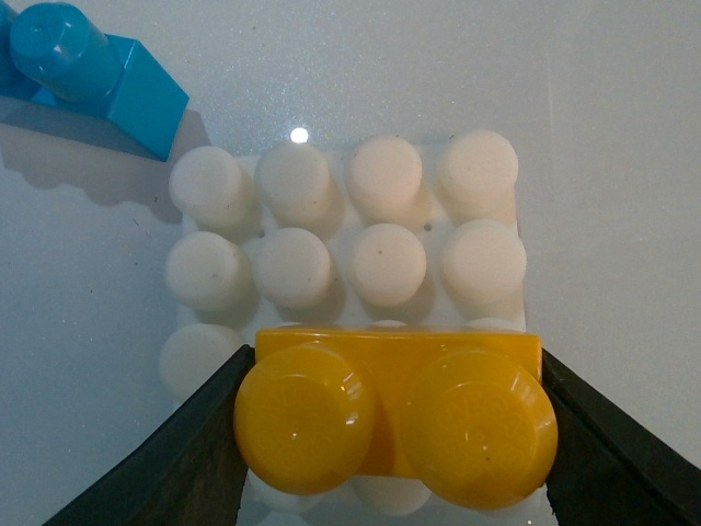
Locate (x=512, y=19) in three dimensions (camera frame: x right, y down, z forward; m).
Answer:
(0.067, -0.102, 0.178)

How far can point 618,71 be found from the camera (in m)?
0.168

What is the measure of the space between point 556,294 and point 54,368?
196 mm

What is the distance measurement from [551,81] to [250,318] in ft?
0.482

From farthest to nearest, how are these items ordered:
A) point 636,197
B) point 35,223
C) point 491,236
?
point 35,223 → point 636,197 → point 491,236

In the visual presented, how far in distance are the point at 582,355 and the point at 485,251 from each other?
0.054m

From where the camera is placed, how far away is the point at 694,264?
15.2 centimetres

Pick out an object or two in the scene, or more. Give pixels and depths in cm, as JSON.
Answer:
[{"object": "yellow block", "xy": [395, 416], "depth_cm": 8.4}]

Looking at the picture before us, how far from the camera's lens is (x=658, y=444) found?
7.0 centimetres

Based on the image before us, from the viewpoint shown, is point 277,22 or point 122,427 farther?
point 277,22

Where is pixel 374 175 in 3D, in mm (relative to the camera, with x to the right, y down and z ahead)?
(8, -31, 145)

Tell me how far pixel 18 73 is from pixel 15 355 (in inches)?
4.27

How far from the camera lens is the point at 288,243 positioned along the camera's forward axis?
14.5 centimetres

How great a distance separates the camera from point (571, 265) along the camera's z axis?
0.156 meters

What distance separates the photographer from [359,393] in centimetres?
7.6

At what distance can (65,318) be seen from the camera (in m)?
0.177

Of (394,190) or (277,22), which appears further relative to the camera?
(277,22)

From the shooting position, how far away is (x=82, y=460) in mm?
166
